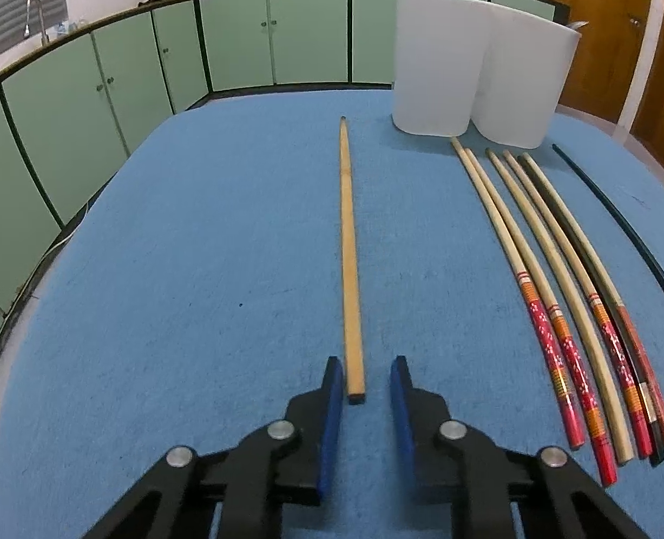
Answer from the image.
Tell me if the blue table at (192, 286) is farther away than point (369, 390). (yes/no)
yes

Identify whichever of point (202, 518) and the plain wooden chopstick at (349, 258) lies farther from the camera.
Out of point (202, 518) and the plain wooden chopstick at (349, 258), the one further from the camera is the plain wooden chopstick at (349, 258).

Which lies at a shorter distance from the camera: point (298, 127) or point (417, 85)?
In the depth comparison of point (298, 127) and point (417, 85), the closer one is point (417, 85).

Judging by depth only, is point (611, 105) nearer to the viewer than point (528, 192)? (yes/no)
no

How far off is point (451, 178) from whoever took this picture (mm)?
From where the picture was taken, point (451, 178) is about 210 mm away.

